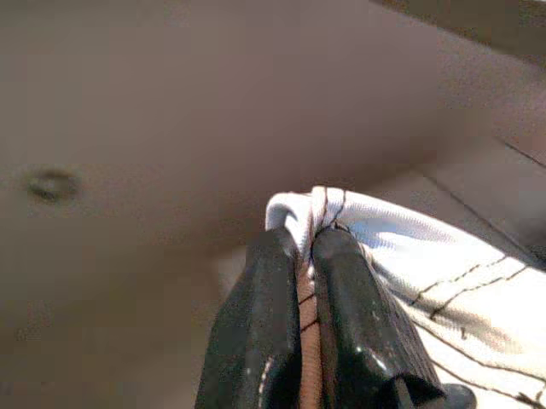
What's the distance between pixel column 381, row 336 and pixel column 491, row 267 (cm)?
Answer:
around 5.6 cm
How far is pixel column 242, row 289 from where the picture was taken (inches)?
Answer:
around 2.7 in
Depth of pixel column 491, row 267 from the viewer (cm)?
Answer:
around 9.6 cm
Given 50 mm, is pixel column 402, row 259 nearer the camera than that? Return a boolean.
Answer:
false
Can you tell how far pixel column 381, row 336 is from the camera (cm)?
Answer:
around 6.0 cm
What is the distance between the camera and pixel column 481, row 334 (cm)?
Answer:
around 8.7 cm
